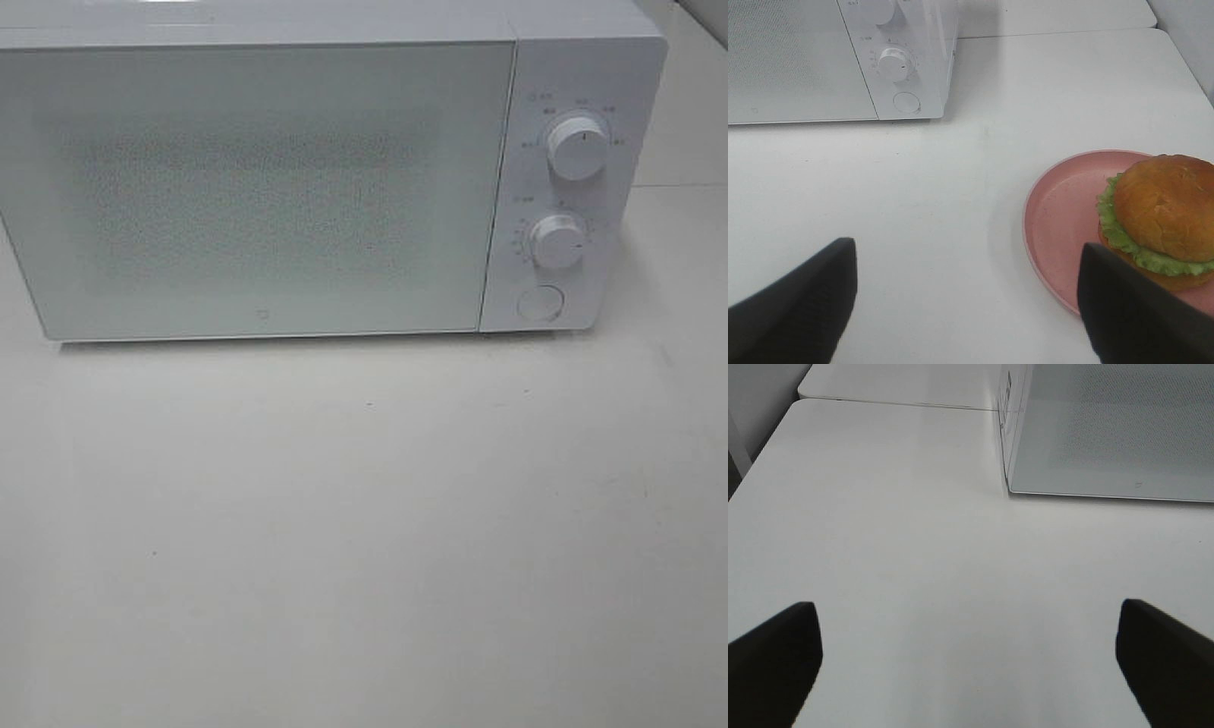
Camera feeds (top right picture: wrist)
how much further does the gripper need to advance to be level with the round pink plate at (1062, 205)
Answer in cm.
27 cm
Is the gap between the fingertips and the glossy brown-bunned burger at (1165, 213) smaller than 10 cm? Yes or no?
no
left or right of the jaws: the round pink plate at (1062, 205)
right
